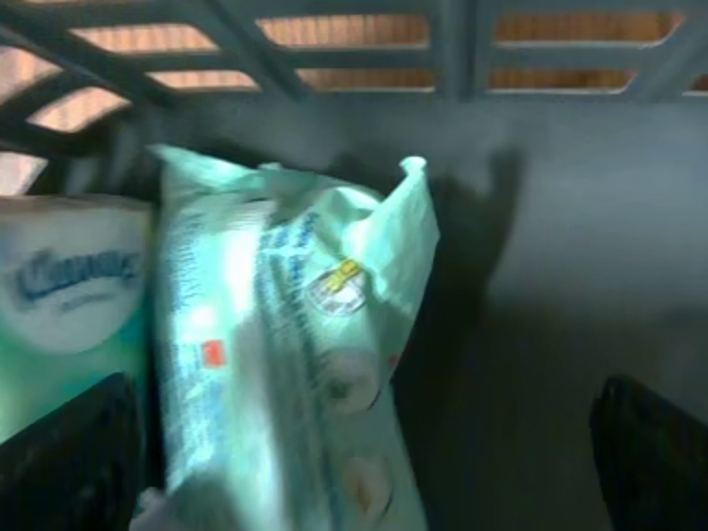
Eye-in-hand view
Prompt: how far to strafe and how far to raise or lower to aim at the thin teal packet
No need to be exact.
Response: Shift 1 cm left and 2 cm up.

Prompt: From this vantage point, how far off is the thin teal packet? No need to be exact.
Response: About 10 cm from the camera.

